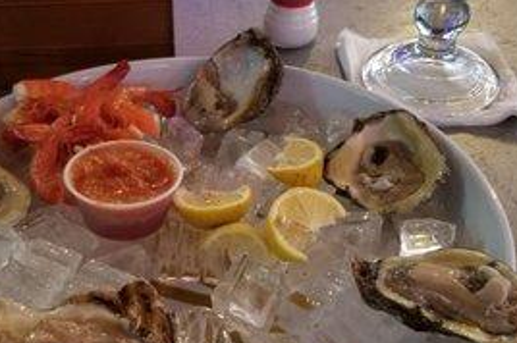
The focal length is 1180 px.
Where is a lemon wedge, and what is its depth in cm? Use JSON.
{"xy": [299, 220], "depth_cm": 57.9}
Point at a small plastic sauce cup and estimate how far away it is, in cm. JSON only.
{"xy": [124, 211], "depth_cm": 57.4}
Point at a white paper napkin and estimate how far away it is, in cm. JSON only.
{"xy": [469, 39], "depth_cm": 76.2}
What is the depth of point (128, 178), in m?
0.595
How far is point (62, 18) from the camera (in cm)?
67.7
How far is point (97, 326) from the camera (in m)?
0.495
